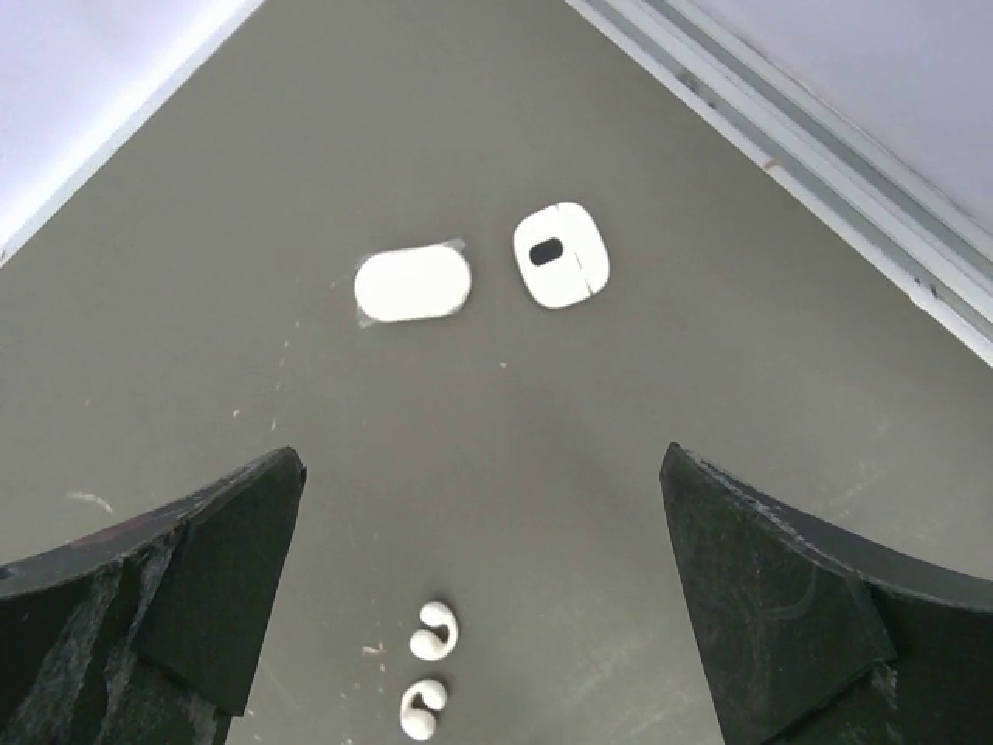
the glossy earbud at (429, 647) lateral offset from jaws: 3 cm to the left
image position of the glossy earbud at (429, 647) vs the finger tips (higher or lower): lower
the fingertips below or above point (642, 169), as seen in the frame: below
